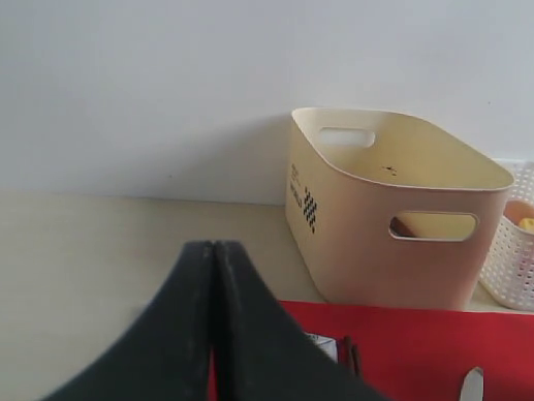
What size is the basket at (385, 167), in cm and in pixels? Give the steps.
Actual span ≈ 22.8 cm
Edges: (286, 200), (498, 219)
Apparent span = √((498 − 286)² + (219 − 200)²) = 213 px
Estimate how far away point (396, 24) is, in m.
0.60
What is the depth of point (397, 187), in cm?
42.4
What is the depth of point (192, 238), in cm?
59.0
